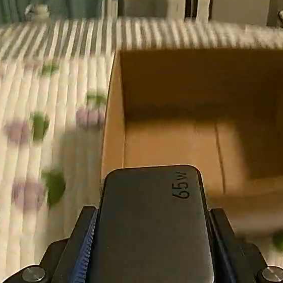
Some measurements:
viewer distance to the spot at (208, 244): 9.2 cm
range to the spot at (161, 270): 8.6 cm
the spot at (43, 131) distance to camera: 39.8 cm
farthest of the open cardboard box located at (164, 139) and the spot at (70, 7): the spot at (70, 7)
the spot at (210, 55) depth: 35.1 cm
deeper of the spot at (187, 249) and the spot at (39, 237): the spot at (39, 237)
